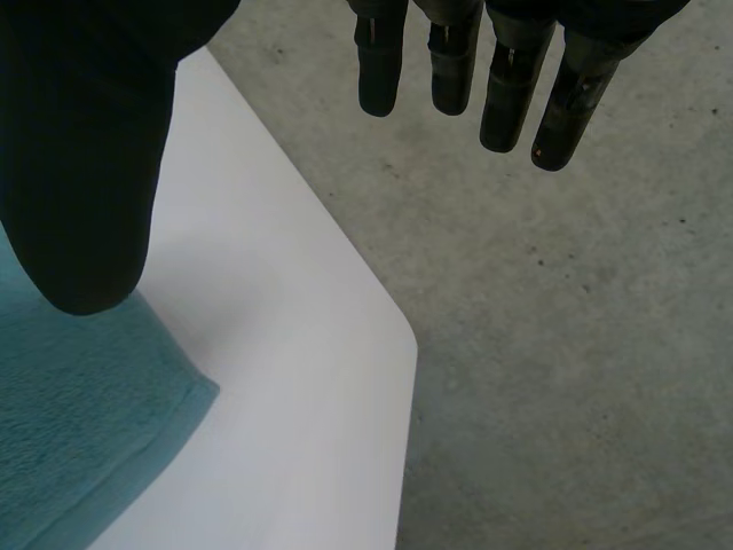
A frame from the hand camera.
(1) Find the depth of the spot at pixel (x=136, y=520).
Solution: around 208 mm
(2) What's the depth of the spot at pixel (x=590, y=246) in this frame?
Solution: around 601 mm
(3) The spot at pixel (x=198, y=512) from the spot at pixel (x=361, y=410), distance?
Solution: around 214 mm
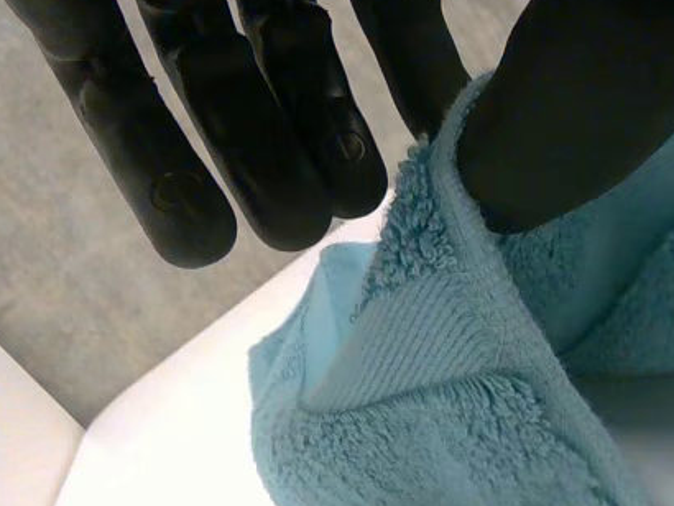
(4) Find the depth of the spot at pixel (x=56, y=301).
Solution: around 635 mm
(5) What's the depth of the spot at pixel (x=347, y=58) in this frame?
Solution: around 637 mm
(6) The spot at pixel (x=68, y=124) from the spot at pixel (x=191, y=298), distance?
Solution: around 201 mm
